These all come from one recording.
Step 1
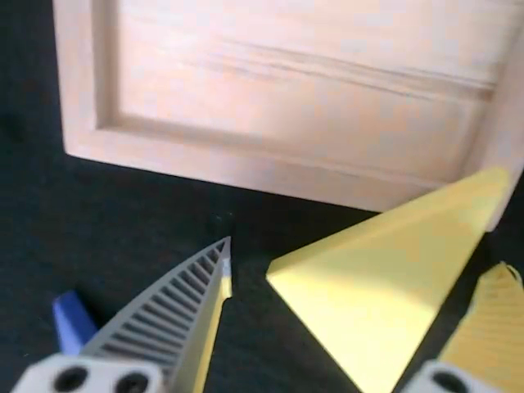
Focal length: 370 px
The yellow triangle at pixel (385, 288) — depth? 111 millimetres
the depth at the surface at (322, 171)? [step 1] 102 millimetres
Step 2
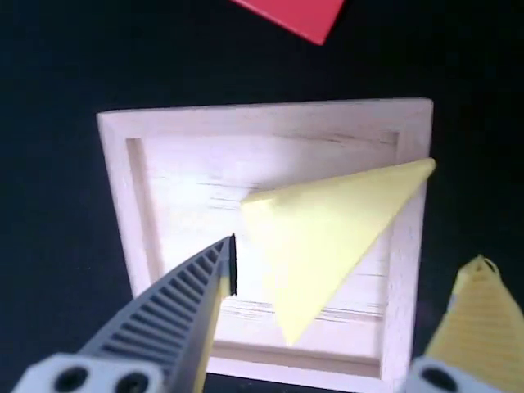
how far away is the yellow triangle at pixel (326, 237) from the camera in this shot 138 millimetres
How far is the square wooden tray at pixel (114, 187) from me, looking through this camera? 163 millimetres
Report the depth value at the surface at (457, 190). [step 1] 96 millimetres
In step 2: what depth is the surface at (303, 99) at 133 millimetres
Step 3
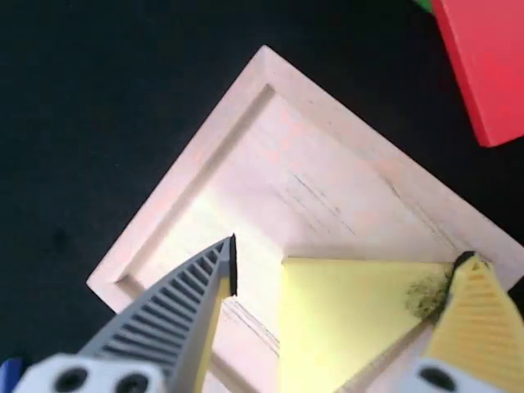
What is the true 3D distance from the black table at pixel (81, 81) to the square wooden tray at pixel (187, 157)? 57 millimetres
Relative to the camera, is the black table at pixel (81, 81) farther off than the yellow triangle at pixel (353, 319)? yes
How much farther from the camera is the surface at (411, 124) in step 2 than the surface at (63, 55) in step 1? 24 millimetres
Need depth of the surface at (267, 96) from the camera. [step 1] 98 millimetres
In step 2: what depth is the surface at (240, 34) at 130 millimetres
